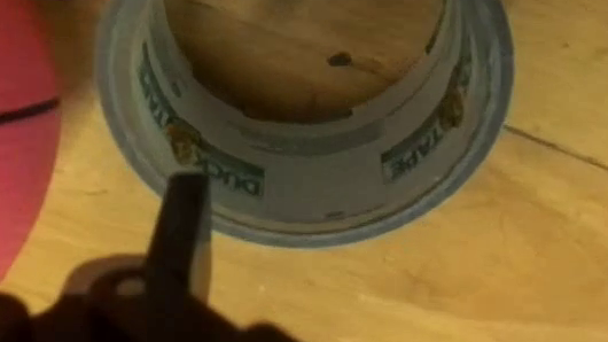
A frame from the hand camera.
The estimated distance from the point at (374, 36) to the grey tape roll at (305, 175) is 4.3 cm.
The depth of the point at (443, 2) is 22.1 cm.
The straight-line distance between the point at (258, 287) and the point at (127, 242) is 4.6 cm.
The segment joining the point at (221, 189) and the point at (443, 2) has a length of 7.6 cm.
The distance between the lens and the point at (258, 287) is 28.3 cm.
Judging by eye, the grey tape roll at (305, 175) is 22.0 cm from the camera.
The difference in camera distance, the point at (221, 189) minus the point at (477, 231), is -6.3 cm.
